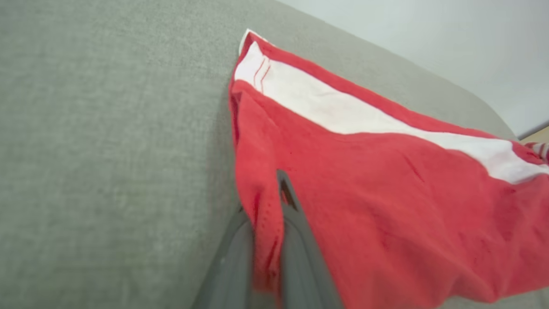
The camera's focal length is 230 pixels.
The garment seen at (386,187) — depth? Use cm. About 13.7 cm.
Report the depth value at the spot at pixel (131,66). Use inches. About 4.6 in.
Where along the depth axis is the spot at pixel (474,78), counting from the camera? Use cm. About 65.0 cm.
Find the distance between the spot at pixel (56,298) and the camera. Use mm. About 62 mm.
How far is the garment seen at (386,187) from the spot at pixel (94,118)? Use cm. About 15.7 cm.
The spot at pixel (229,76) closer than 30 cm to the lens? Yes.
